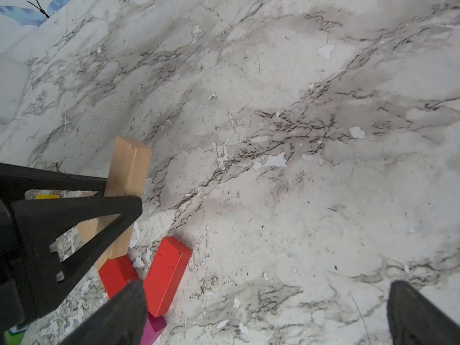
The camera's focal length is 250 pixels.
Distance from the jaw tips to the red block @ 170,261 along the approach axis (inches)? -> about 4 in
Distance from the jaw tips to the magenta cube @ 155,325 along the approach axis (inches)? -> about 3 in
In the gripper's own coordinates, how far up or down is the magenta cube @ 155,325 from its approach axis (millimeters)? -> down: 147 mm
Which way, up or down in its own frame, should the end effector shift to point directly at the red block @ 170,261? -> down
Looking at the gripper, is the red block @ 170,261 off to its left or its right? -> left
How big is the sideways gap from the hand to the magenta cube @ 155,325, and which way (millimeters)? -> left: 98 mm
